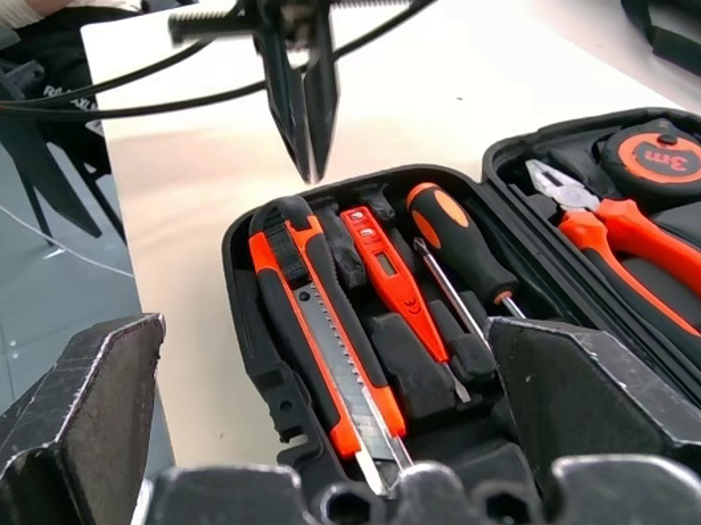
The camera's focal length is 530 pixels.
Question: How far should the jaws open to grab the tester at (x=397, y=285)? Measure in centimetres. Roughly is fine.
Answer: 2 cm

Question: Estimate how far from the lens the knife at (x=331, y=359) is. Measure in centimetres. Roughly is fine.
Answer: 22 cm

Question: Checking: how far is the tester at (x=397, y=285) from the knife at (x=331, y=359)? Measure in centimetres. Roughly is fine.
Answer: 5 cm

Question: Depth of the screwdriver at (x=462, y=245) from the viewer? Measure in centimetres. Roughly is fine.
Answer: 26 cm

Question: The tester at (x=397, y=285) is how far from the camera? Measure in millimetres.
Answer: 247 mm

